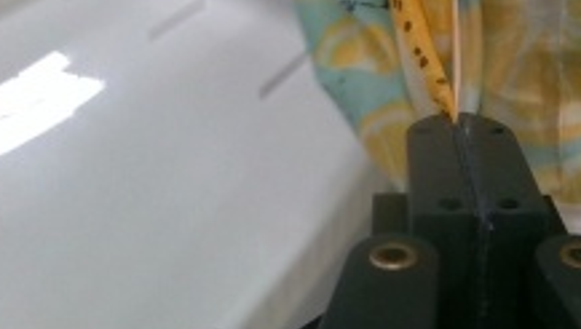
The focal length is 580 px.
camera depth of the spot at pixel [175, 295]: 0.199 meters
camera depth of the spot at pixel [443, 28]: 0.121 meters
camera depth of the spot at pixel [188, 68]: 0.262 meters
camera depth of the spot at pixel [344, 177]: 0.223 meters
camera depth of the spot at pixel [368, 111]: 0.131 meters
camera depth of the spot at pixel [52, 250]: 0.211 meters
